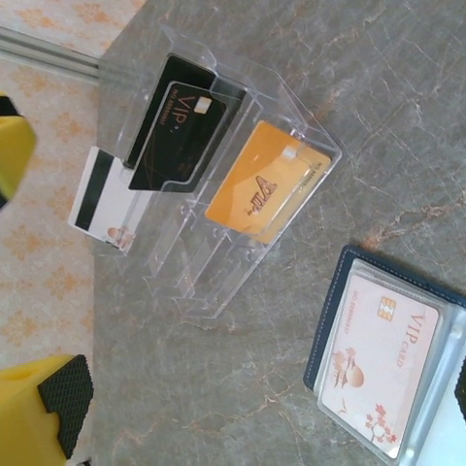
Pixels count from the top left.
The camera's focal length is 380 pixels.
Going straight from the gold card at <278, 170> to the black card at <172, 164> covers 7.5 cm.
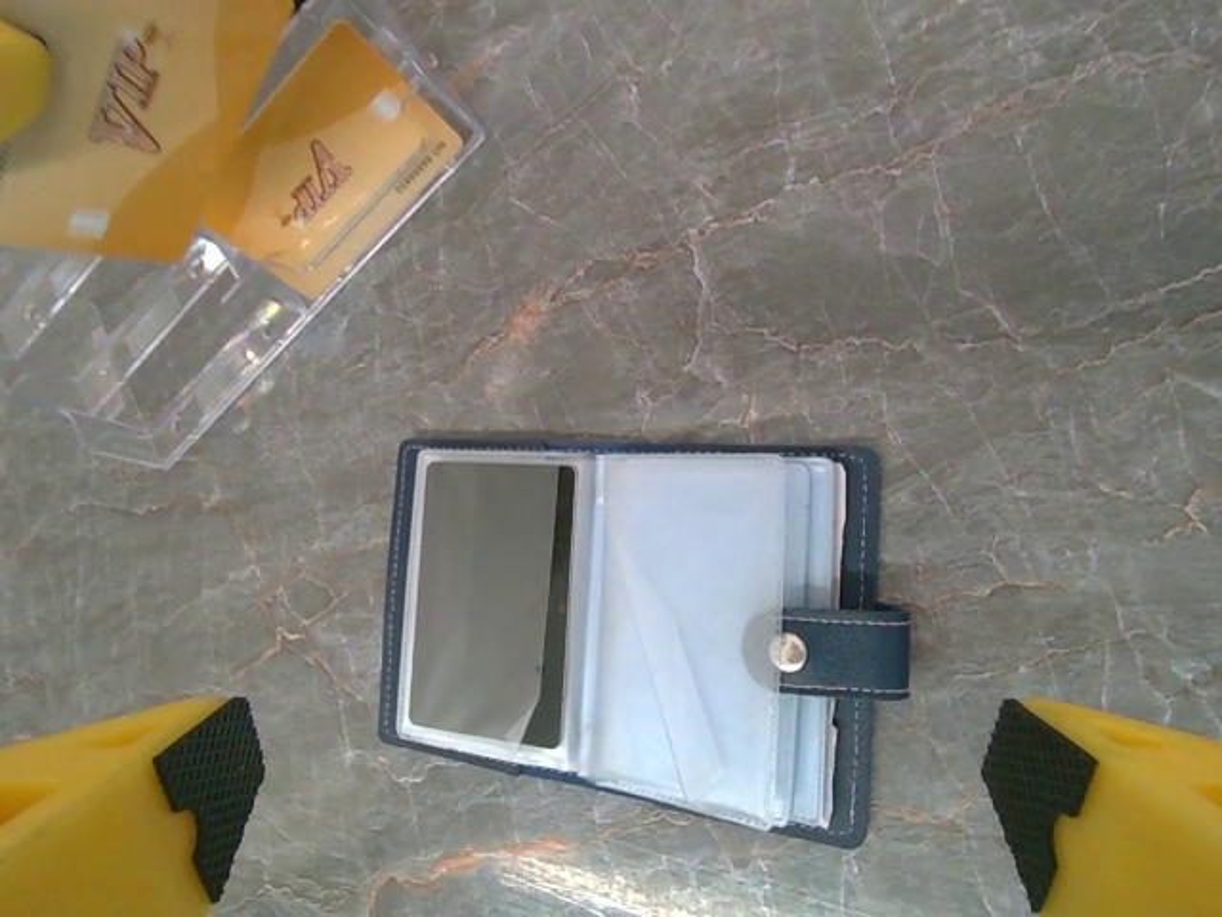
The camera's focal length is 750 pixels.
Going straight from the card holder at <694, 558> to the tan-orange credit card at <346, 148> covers 18.3 cm.
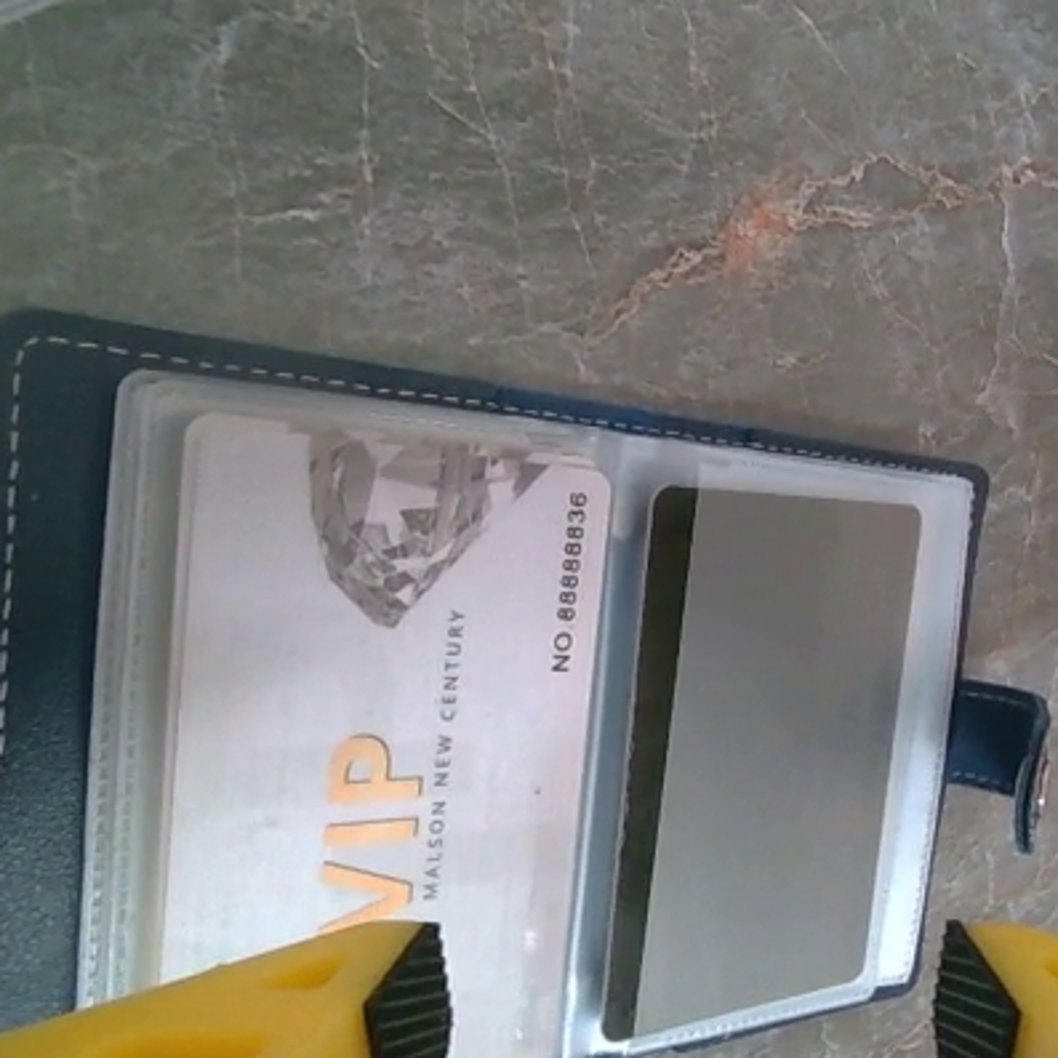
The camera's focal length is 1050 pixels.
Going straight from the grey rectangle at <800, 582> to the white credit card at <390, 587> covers 6.8 cm.
